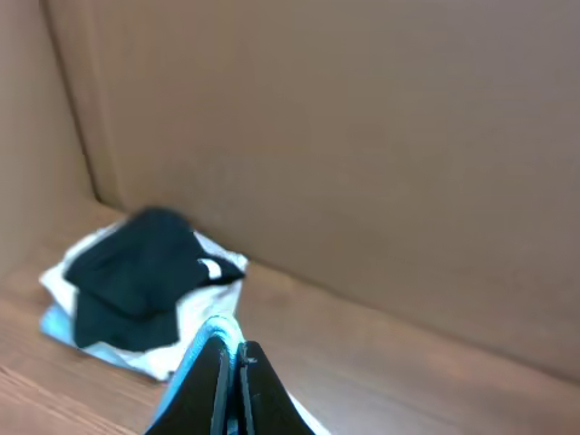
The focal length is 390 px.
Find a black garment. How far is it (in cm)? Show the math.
Position in the image: (133, 273)
Endpoints: (79, 346), (193, 234)
Apparent size = √((193 - 79)² + (346 - 234)²) = 160 px
Actual size ≈ 24.5 cm
Distance = focal length × actual size / apparent size = 390 × 24.5 / 160 = 59.7 cm
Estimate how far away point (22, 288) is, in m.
0.71
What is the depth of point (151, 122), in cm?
64.1
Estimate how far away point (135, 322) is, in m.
0.57
